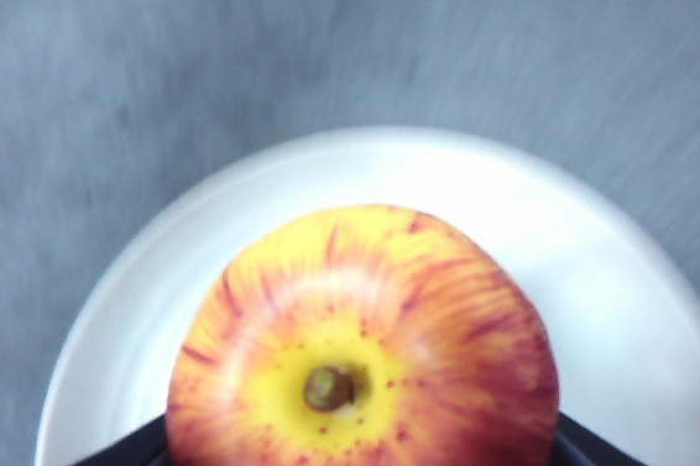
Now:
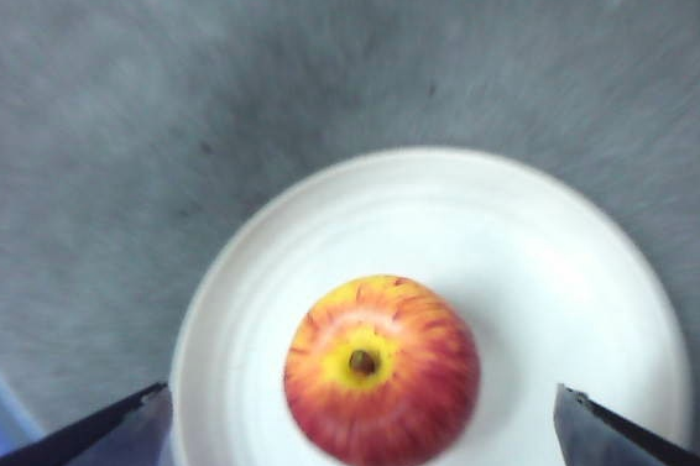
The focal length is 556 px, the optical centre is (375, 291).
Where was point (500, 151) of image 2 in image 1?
[494, 145]
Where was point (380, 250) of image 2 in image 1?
hidden
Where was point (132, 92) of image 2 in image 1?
[36, 43]
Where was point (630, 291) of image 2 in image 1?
[659, 323]
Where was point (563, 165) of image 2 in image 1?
[569, 166]
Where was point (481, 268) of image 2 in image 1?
hidden
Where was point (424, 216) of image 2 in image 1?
hidden
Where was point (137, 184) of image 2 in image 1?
[28, 156]
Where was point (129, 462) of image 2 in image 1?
on the gripper
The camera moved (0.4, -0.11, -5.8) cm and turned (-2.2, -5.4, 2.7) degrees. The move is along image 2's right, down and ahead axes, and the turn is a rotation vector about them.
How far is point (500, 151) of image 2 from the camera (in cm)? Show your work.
Same point in image 1: (494, 145)
Lens distortion: small
Corrected for the turn = (494, 145) rotated by (2.2, 5.4, -2.7) degrees = (544, 111)
Shift in x = 544 - 500 = 44 px
Pixels from centre = 544 - 375 = 169 px
Depth = (focal length · move right - pixels from centre · move ahead) / shift = (556 · 0.4 - 169 · (-5.8)) / 44 = (222.4 - (-980.2)) / 44 = 1202.6 / 44 = 27.3 cm
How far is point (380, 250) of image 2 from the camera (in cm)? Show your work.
Same point in image 1: hidden, so can't triangulate
Depth by eye ≈ 26.5 cm
